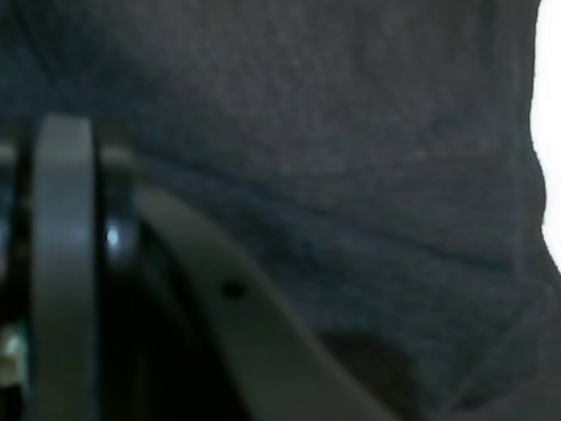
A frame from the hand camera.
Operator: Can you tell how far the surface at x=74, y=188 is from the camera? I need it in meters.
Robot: 0.094
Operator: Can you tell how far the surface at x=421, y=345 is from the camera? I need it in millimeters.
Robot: 173
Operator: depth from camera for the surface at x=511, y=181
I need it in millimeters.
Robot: 180
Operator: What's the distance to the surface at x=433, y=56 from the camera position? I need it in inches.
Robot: 6.9
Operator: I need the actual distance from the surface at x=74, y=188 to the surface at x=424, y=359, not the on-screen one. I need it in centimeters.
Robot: 10.4
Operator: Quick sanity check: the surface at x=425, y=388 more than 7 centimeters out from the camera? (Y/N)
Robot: Y.
